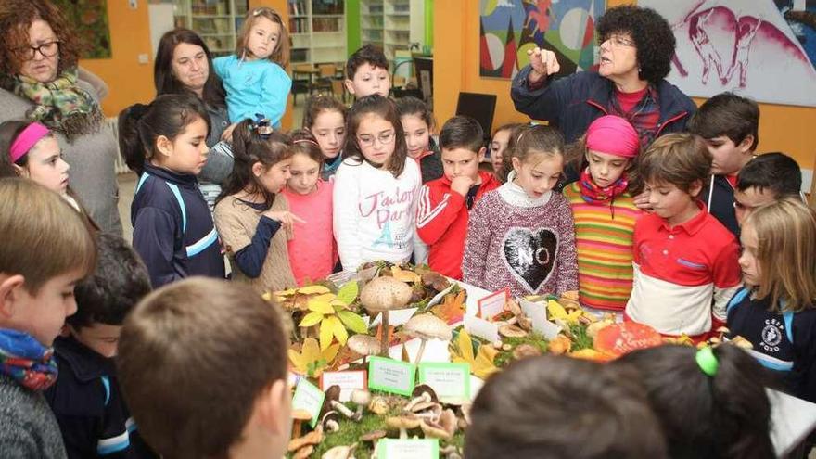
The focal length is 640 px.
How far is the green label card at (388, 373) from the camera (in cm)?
168.7
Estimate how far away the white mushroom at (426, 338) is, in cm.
182.3
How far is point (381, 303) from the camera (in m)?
1.972
